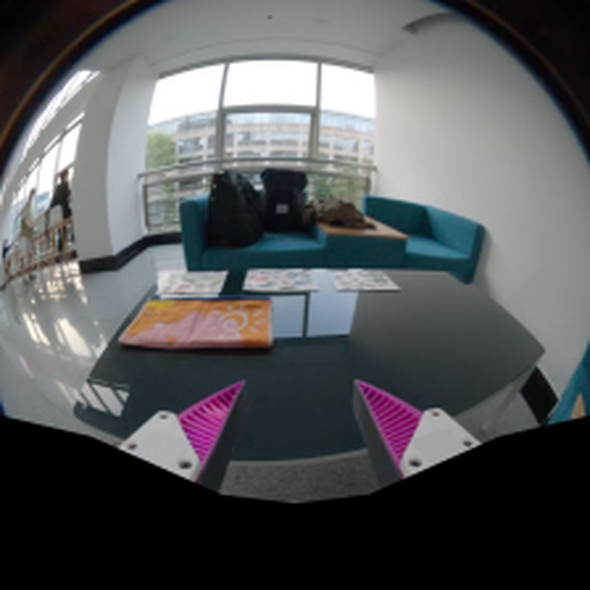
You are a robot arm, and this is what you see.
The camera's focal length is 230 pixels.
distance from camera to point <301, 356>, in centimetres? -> Around 40.9 cm
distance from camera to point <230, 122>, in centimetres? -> Around 216.6 cm
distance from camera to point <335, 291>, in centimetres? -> Around 63.2 cm
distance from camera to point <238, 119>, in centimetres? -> Around 216.3 cm
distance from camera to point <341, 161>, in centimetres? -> Around 250.0 cm
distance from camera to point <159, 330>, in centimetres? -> Around 43.5 cm
